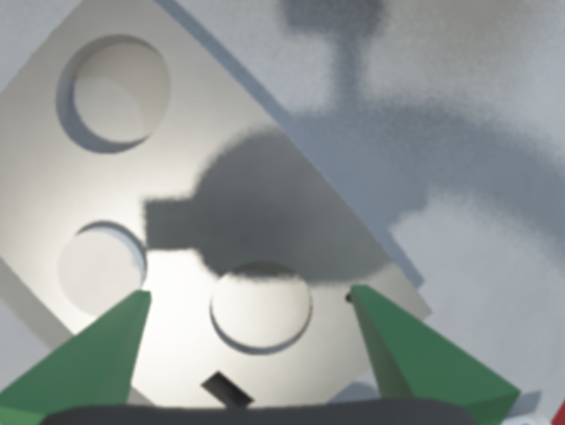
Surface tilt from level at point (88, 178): 0°
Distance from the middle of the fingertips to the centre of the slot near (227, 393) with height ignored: 2.5 inches
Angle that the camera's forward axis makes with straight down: 11°
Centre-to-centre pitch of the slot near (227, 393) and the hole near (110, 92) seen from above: 5.7 inches
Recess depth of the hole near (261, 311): 0.2 inches
